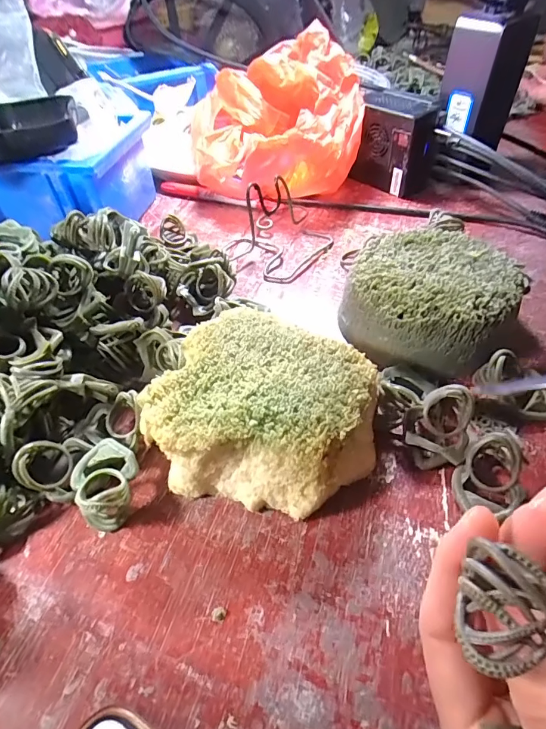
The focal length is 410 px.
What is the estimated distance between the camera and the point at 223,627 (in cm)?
17.1

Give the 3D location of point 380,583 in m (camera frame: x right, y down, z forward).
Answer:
(0.047, 0.095, 0.180)

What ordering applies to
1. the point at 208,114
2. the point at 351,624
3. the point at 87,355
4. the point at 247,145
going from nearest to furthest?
the point at 351,624, the point at 87,355, the point at 247,145, the point at 208,114

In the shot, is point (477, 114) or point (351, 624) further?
point (477, 114)

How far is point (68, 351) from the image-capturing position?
9.32 inches

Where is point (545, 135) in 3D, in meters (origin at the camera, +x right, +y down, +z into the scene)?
(0.342, -0.288, 0.521)

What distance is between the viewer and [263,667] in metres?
0.16

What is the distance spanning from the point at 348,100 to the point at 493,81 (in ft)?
0.39

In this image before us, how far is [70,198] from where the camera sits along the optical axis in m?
0.33

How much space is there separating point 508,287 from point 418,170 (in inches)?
8.51

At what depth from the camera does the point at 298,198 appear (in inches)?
15.92

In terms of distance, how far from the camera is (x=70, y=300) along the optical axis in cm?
25.0

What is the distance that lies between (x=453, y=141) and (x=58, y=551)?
1.398 ft

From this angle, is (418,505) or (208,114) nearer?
(418,505)

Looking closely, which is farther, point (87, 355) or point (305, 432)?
point (87, 355)

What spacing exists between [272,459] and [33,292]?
0.16m

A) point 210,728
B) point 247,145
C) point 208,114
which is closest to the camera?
point 210,728

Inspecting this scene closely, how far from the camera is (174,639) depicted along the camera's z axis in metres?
0.17

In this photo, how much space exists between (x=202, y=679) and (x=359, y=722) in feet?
0.20

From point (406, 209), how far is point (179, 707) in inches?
15.66

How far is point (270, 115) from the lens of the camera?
1.272 feet

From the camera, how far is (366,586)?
17.9cm

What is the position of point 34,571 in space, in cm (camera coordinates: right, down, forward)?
(-10.9, 9.5, 19.0)
